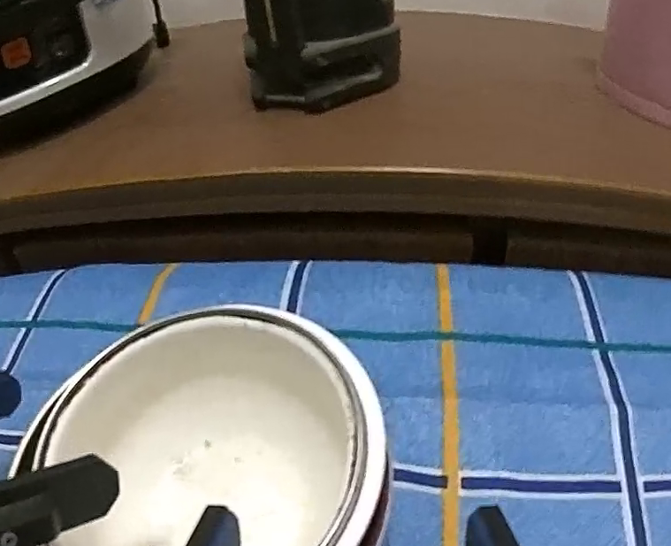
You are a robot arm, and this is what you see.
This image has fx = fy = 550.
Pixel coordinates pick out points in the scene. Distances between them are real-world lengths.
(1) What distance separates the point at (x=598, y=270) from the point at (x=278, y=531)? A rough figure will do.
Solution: Around 26 cm
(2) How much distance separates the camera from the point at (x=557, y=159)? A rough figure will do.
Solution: Around 30 cm
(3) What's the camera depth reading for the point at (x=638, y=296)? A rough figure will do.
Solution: Around 28 cm
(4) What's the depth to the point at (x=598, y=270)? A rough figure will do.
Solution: Around 32 cm
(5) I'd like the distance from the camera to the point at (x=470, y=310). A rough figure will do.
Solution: Around 27 cm
